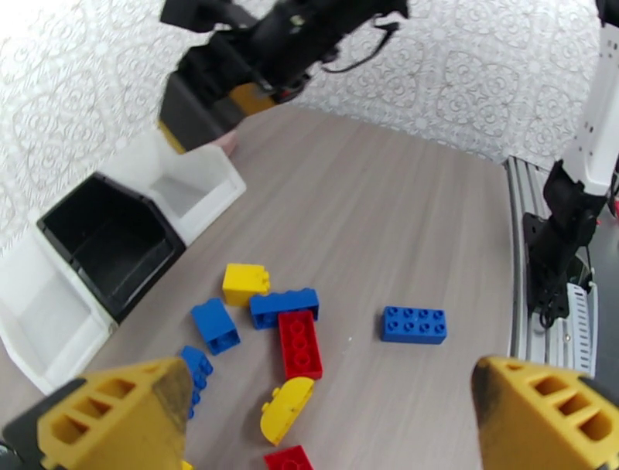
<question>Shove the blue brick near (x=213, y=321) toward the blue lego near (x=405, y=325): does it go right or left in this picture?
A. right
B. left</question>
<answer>A.</answer>
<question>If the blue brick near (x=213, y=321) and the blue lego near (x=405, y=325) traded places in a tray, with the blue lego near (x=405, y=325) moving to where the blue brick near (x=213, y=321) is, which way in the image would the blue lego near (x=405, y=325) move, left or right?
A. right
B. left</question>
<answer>B.</answer>
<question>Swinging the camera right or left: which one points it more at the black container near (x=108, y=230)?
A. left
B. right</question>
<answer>A.</answer>
